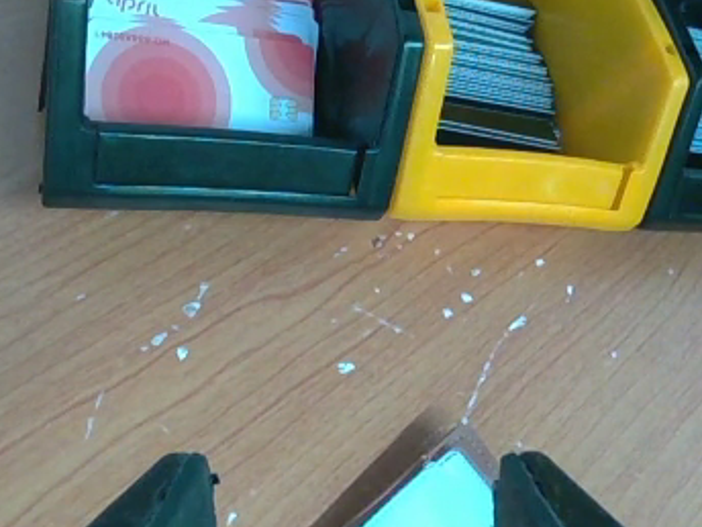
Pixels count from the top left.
Q1. For pixel (305, 211) and pixel (164, 481), which is farther from the camera?
A1. Pixel (305, 211).

Q2. How far into the scene is pixel (307, 84), counting from the camera (centimeters)?
A2. 30.8 centimeters.

Q3. Say how much deeper pixel (596, 380) sits than pixel (133, 162). I need it in centimeters.
A3. 8.8 centimeters.

Q4. What's the spatial distance between pixel (372, 178) and pixel (307, 84) (centimeters)?
A4. 5.1 centimeters.

Q5. depth from camera for pixel (33, 37)
I need it in centimeters.
A5. 30.1 centimeters.

Q6. Camera-to-pixel (372, 178) range (centimeters)?
A6. 28.6 centimeters.

